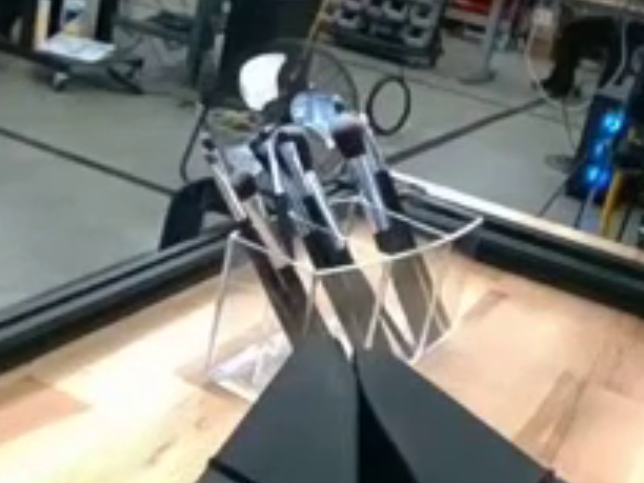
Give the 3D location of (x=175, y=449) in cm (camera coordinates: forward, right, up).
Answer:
(37.8, -5.5, -7.7)

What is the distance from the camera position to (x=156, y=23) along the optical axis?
3929 millimetres

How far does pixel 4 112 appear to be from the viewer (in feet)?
10.072

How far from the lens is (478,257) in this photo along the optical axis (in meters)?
0.609

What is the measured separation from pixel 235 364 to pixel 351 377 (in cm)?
34.7

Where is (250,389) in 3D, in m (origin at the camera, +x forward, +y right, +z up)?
(0.423, -0.030, -0.061)

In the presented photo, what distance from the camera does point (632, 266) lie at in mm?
616

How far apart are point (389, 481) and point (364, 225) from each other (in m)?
0.446

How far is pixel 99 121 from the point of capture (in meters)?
3.142

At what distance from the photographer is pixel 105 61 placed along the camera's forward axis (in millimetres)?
3477

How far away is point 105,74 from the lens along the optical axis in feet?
11.456

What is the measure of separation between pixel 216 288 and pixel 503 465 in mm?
421

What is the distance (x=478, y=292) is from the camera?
0.555 meters

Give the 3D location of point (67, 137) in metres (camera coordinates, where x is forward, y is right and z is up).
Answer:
(2.971, -0.751, 0.307)

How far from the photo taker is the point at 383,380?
97 mm
